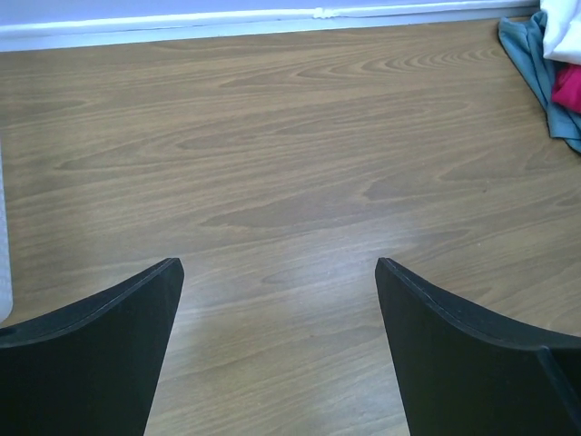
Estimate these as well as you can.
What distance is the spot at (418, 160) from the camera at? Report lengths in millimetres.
The spot at (418, 160) sits about 449 mm away.
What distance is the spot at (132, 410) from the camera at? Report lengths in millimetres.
The spot at (132, 410) sits about 105 mm away.
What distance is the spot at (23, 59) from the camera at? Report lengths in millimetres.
The spot at (23, 59) sits about 385 mm away.
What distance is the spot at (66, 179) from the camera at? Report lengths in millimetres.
The spot at (66, 179) sits about 361 mm away.
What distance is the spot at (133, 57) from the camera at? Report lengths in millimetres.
The spot at (133, 57) sits about 411 mm away.
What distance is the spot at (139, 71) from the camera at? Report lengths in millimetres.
The spot at (139, 71) sits about 407 mm away.
